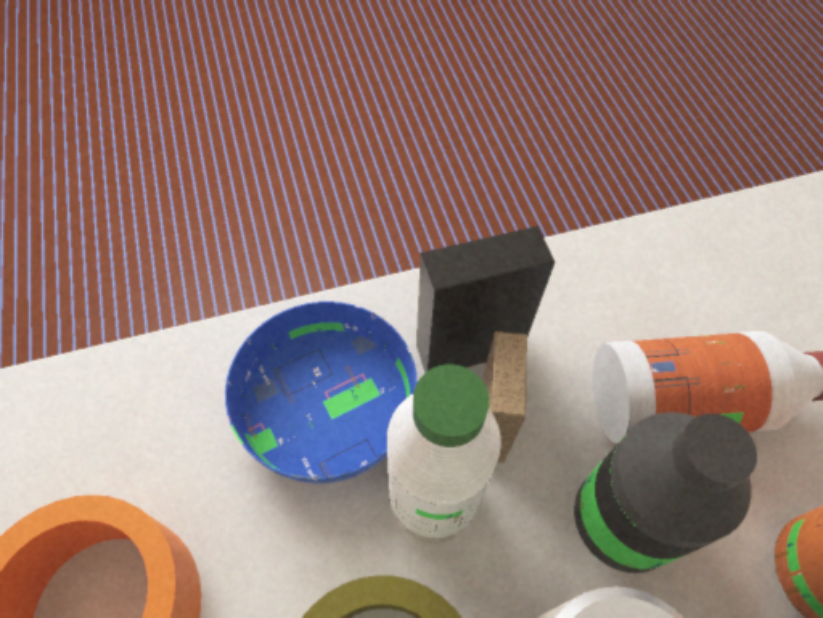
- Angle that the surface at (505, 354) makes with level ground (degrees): 0
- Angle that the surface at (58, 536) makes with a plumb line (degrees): 0
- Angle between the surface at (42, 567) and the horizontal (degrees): 90
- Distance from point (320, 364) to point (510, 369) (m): 0.137
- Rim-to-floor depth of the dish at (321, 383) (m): 0.027
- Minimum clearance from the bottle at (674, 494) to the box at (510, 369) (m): 0.046
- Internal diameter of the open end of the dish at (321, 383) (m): 0.111
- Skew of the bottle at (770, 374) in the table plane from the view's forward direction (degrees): 83
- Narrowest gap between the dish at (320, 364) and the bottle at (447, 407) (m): 0.006
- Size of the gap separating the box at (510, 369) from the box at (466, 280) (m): 0.017
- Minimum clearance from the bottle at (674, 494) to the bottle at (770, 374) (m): 0.006
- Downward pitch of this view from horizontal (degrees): 60
